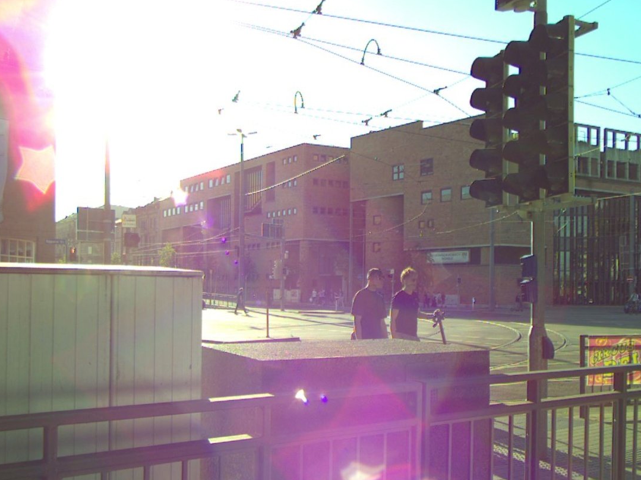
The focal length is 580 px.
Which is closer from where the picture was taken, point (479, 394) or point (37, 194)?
point (479, 394)

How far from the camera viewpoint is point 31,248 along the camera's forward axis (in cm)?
2813

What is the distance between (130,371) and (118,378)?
1011 mm

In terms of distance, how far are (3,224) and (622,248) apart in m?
58.0

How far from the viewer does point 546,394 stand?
9.02 meters

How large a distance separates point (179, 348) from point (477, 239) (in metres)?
56.2

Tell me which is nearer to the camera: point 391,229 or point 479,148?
point 479,148

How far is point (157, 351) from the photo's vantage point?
13.3 meters

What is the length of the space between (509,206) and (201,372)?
6557 mm

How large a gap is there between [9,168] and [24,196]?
1.33m

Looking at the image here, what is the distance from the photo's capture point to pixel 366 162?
254 ft

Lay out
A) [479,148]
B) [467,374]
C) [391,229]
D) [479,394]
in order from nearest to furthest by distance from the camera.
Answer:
[479,148] → [479,394] → [467,374] → [391,229]

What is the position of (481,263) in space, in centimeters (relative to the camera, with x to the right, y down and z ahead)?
(1705, 255, 6566)

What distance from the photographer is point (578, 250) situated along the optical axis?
69.0 metres

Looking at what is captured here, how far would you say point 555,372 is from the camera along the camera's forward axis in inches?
444

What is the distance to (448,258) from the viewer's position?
79046mm

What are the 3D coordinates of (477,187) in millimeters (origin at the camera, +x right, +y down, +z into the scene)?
(1400, -450, 5548)

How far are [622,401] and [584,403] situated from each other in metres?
0.61

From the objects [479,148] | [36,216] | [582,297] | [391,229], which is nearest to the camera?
[479,148]

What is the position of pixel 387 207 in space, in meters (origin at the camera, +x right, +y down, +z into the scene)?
(8.21, -3.75, 75.50)

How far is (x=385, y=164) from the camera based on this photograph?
2960 inches

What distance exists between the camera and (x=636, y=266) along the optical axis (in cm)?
7079

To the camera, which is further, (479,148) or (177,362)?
(177,362)
